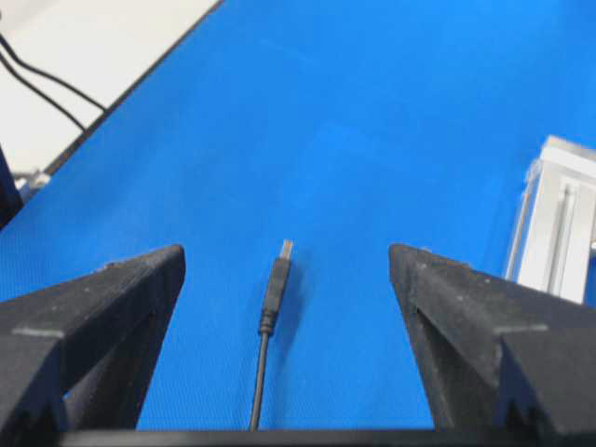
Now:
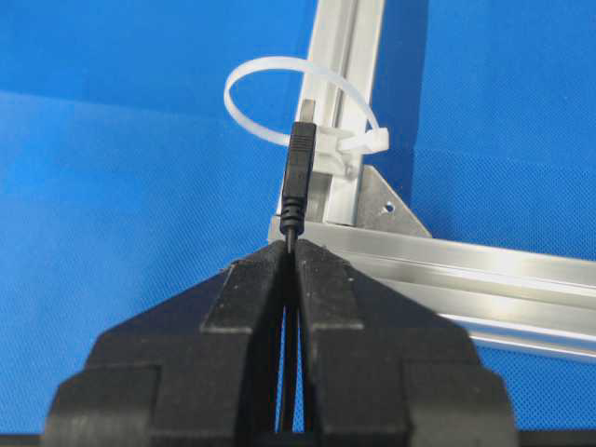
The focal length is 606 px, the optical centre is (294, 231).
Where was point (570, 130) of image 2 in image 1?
out of view
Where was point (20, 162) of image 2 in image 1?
out of view
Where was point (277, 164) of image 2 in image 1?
out of view
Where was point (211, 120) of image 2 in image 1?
out of view
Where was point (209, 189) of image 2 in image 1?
out of view
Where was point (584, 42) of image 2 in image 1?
out of view
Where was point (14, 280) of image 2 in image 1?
out of view
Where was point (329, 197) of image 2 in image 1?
out of view
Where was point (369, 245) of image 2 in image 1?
out of view
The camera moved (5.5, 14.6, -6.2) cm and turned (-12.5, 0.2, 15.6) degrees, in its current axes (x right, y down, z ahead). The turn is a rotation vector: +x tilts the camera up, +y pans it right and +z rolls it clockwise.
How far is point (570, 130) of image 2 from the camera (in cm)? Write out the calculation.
In image 1: out of view, so can't triangulate
Depth by eye ~ 27.2 cm
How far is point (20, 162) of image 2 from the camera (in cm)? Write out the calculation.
In image 1: out of view, so can't triangulate
Depth by eye ~ 27.2 cm
